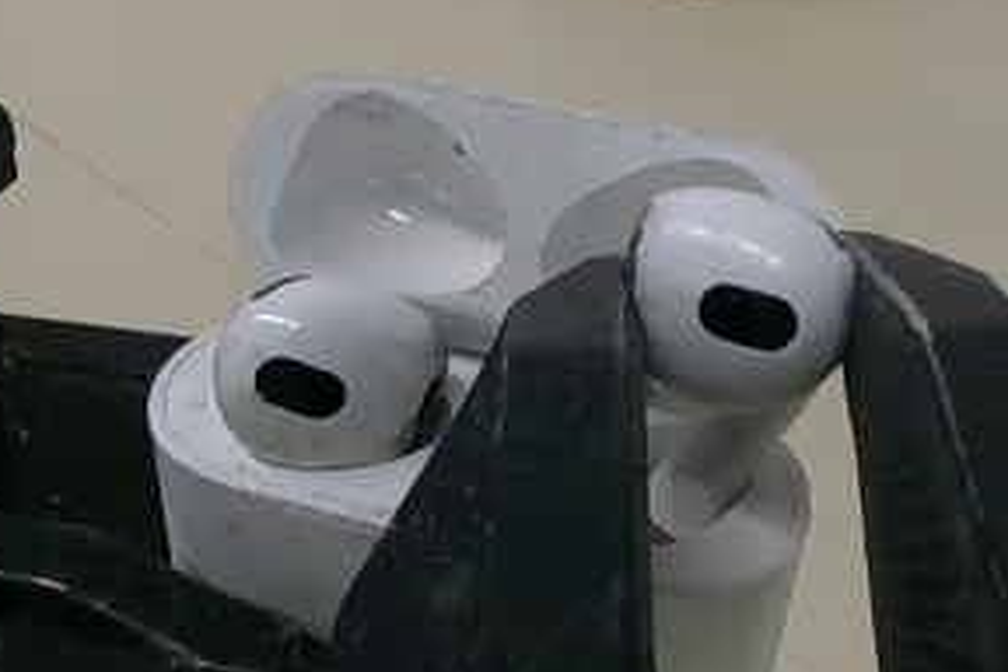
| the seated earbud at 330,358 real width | 17 mm |
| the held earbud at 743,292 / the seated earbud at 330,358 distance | 30 mm |
